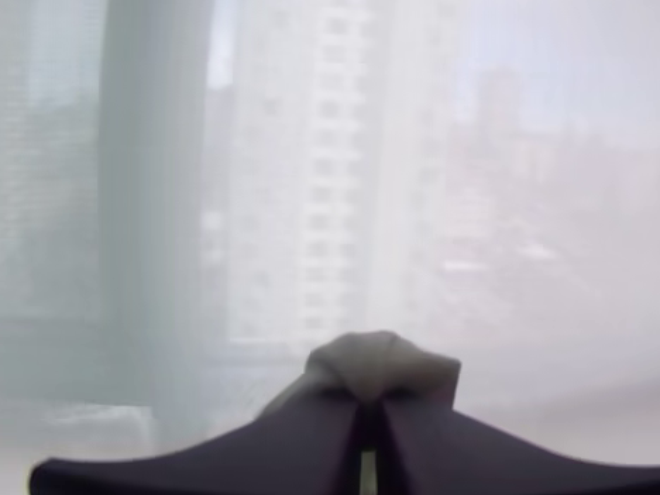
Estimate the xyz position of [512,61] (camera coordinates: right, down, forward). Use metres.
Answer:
(0.244, -0.257, 0.595)

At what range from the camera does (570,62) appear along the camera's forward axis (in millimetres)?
605

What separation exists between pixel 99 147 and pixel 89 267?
6.11 inches

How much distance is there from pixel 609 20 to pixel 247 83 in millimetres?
541

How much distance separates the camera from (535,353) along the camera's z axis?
29.23 inches

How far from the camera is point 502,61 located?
0.595 meters

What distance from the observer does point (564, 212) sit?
67.8 cm

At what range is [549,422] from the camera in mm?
793

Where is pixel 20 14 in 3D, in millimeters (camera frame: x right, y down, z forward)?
(-405, -302, 483)

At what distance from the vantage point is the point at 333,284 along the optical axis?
25.66 inches

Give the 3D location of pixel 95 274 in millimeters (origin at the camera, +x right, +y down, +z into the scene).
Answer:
(-310, 32, 588)

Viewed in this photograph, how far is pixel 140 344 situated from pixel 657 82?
2.920 ft

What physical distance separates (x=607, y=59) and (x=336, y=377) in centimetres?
73.0

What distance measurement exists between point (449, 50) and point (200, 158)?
0.343 metres

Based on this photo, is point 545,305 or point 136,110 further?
point 545,305

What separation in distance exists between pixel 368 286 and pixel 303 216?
0.442 feet

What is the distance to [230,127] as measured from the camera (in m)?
0.573

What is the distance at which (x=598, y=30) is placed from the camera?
1.953ft

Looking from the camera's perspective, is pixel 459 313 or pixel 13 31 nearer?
pixel 13 31

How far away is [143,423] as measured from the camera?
0.656m

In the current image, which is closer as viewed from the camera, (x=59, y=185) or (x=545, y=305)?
(x=59, y=185)
